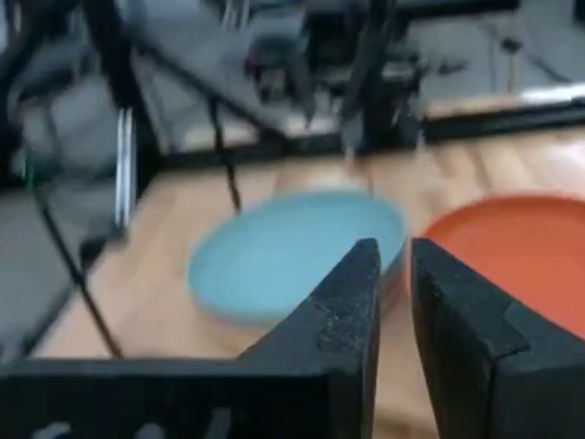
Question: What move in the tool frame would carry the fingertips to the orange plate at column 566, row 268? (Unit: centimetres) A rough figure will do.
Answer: Using the gripper's own axes, the move from the fingertips to the orange plate at column 566, row 268 is 15 cm to the right, 14 cm down and 22 cm forward.

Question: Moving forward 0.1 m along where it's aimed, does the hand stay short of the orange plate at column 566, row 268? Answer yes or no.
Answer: yes

